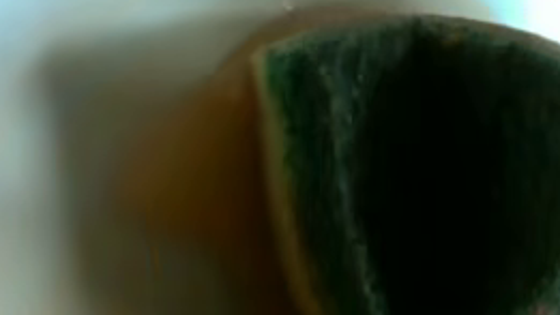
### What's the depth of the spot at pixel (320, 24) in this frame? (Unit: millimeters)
Close to 91mm.

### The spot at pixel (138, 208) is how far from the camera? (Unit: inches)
Maybe 3.2in.

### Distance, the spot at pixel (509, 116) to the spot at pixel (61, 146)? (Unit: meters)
Estimated: 0.048m.

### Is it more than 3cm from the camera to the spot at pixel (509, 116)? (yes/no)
yes

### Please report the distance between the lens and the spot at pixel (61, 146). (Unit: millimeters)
Maybe 76mm.

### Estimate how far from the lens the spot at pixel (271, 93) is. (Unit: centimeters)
About 7.8cm.

